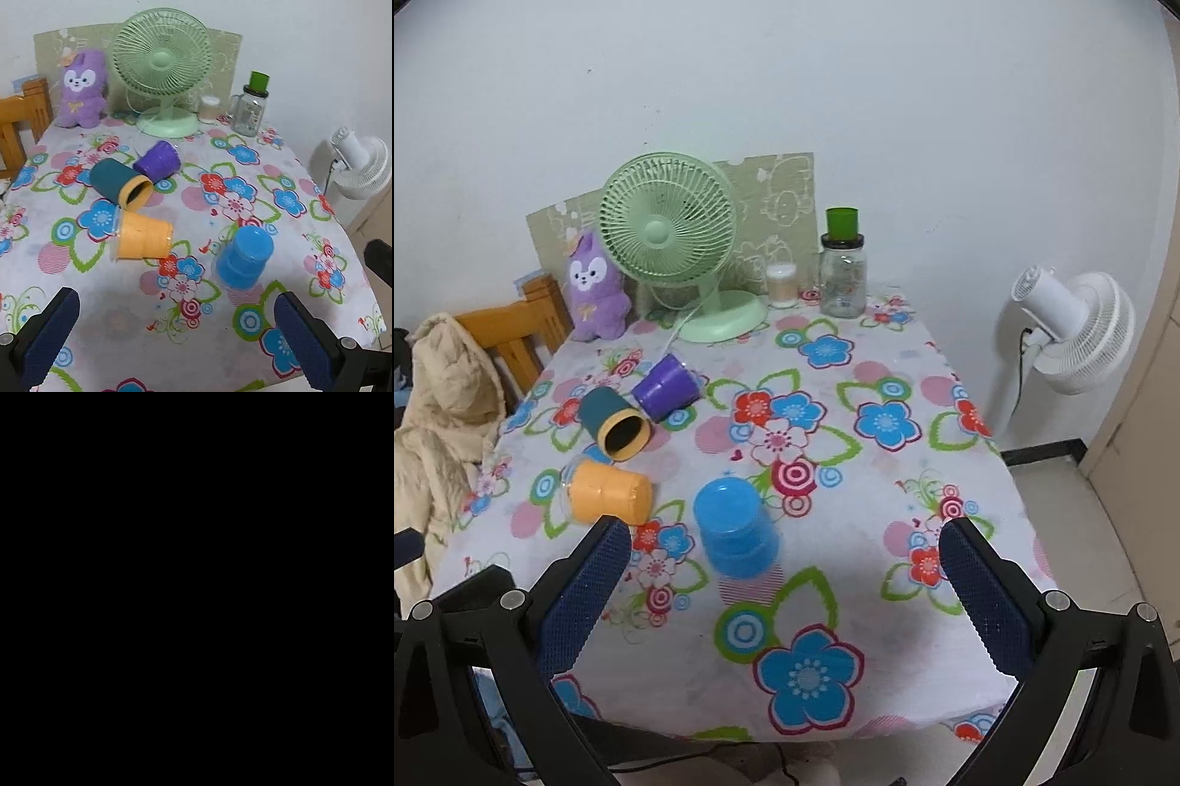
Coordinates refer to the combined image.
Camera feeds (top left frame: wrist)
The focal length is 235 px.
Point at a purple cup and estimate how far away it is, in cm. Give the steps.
Position in the image: (158, 160)
Opposite edges: (147, 151), (169, 176)
Apparent size = √((169 − 147)² + (176 − 151)²) = 33 px
Real size ≈ 6.4 cm
Depth = focal length × real size ÷ apparent size = 235 × 6.4 ÷ 33 = 45.6 cm
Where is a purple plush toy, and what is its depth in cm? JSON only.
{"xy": [81, 90], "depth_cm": 51.1}
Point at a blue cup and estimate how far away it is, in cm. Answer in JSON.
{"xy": [244, 258], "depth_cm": 27.6}
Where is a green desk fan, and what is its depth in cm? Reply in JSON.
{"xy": [162, 70], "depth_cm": 40.5}
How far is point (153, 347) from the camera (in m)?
0.262
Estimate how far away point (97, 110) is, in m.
0.566
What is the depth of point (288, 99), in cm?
67.2
